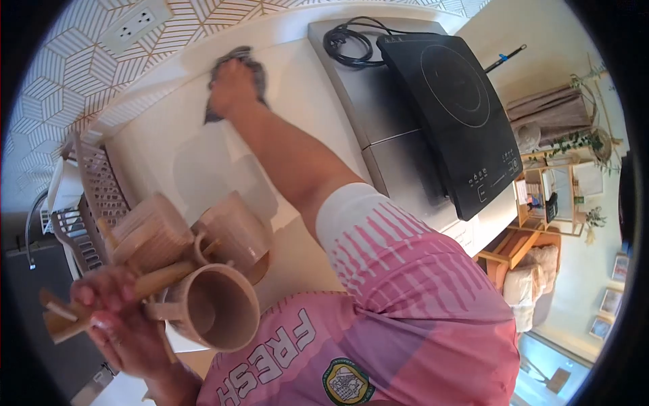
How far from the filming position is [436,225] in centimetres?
37.0

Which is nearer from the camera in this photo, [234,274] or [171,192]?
[234,274]

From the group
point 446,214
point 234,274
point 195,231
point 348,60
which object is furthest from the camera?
point 446,214

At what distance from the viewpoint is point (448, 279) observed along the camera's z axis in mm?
123

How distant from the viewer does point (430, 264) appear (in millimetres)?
138

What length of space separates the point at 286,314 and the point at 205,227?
14.5 cm

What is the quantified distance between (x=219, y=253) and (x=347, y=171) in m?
0.192

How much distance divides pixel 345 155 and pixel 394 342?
1.073 ft

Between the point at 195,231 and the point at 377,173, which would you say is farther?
the point at 377,173

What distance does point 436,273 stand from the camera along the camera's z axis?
13.1 centimetres

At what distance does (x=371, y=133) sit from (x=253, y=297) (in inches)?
12.20

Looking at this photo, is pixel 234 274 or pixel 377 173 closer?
pixel 234 274

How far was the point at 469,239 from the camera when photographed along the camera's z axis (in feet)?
1.182

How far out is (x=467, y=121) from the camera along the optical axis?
28.2 centimetres

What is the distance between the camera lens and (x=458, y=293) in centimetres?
11.3

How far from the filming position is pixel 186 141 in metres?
0.341

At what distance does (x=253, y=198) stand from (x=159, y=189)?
21.5cm

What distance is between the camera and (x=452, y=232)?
0.359 m

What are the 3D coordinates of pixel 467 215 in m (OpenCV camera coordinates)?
(0.258, 0.020, 0.291)

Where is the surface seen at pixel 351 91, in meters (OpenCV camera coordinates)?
(0.058, -0.201, 0.332)

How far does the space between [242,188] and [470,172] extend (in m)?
0.407

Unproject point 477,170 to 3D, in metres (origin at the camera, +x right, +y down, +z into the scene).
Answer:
(0.284, -0.059, 0.289)

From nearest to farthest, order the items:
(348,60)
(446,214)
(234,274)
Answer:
(234,274) → (348,60) → (446,214)
